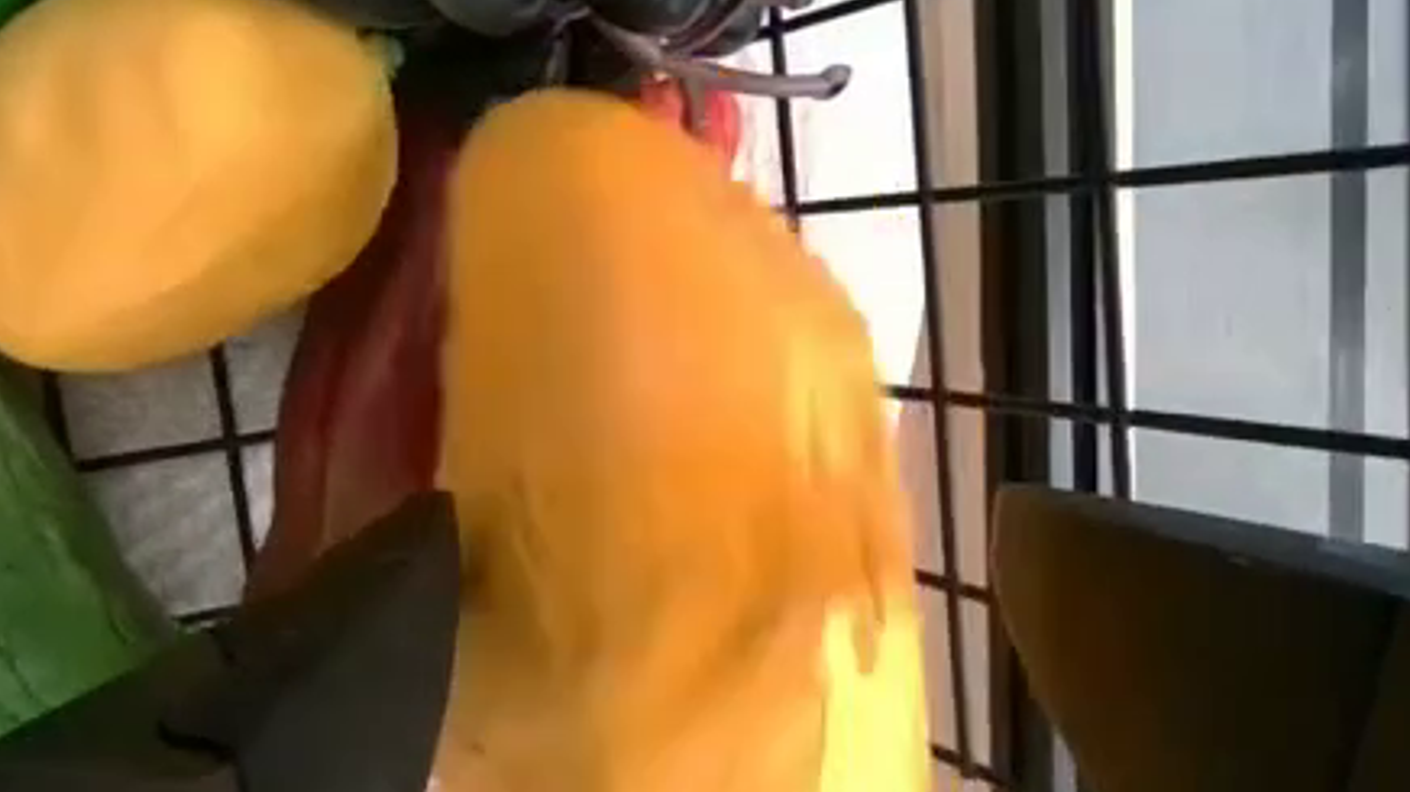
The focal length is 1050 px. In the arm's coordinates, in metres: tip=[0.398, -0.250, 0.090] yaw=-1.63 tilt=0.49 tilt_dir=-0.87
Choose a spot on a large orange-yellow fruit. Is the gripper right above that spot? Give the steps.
Large orange-yellow fruit: pixel (680, 512)
Where the gripper would land: (738, 532)
Error right in the image ≈ -0.008 m
Error up in the image ≈ 0.003 m
Image right, in the arm's axes = (cos(yaw), sin(yaw)) = (cos(-1.63), sin(-1.63)) = (-0.059, -0.998)
Image up, in the arm's axes = (-sin(yaw), cos(yaw)) = (0.998, -0.059)
Move = error right × image right + error up × image up = -0.008 × (-0.059, -0.998) + 0.003 × (0.998, -0.059) = (0.003, 0.008) m
Target = tip + move = (0.398, -0.250) + (0.003, 0.008) = (0.401, -0.242) m
Length of the move = √(0.003² + 0.008²) = 0.009 m
Lined up (within 0.02 m)? 0.009 < 0.02, so yes
